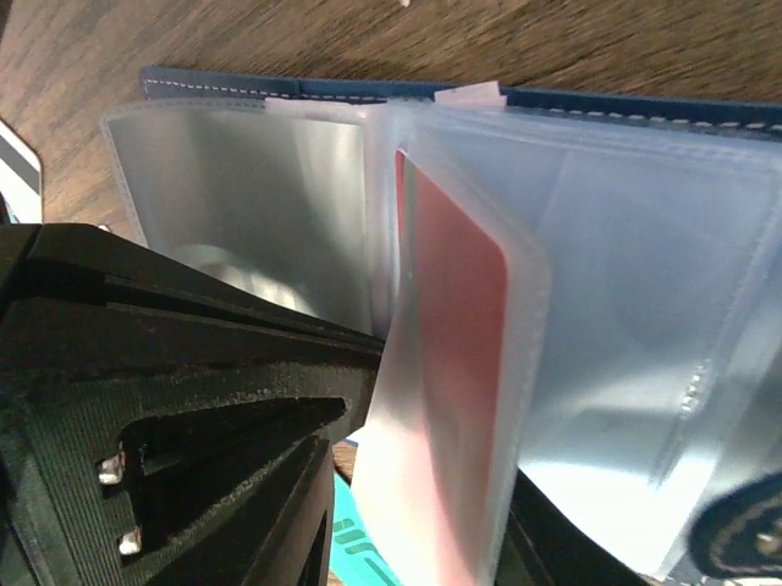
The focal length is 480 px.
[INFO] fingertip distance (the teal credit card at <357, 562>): 115 millimeters
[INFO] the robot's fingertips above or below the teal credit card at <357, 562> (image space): above
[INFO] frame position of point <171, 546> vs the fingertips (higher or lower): lower
